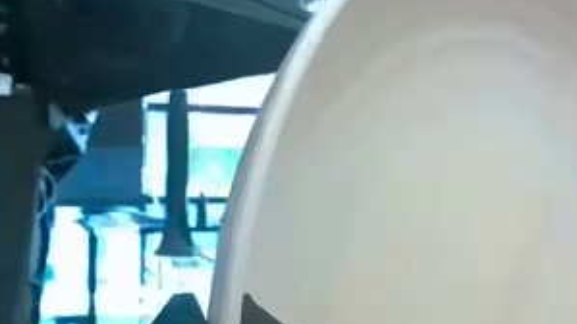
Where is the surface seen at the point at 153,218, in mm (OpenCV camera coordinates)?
(-799, 333, 3589)

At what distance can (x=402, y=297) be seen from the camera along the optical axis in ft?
0.44

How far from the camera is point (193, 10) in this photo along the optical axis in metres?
0.17

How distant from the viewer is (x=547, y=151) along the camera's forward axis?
173 millimetres

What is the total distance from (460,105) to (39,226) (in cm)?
31.5

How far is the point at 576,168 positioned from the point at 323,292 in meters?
0.09

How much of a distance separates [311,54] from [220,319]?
0.161 feet

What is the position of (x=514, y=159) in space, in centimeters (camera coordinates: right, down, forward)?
(5.3, 0.0, 16.5)

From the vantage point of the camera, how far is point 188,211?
3.57 m

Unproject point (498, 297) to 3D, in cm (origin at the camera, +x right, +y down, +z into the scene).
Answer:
(4.8, 3.2, 15.5)

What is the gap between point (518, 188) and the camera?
0.17 meters

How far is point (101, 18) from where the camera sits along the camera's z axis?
0.16m

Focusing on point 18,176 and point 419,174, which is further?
point 18,176

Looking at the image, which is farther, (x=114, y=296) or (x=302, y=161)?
(x=114, y=296)

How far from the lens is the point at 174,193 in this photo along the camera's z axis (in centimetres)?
356.7

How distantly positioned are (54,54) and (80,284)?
3596 millimetres

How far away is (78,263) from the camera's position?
11.452ft

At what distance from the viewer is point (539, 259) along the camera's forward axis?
16.7 cm

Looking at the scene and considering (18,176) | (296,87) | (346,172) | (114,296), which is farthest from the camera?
(114,296)

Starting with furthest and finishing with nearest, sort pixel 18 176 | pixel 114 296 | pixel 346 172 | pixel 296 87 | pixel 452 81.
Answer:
pixel 114 296
pixel 18 176
pixel 452 81
pixel 346 172
pixel 296 87

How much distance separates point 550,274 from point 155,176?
11.695 feet

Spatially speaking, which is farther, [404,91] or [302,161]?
[404,91]

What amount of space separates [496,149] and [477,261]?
0.092 ft
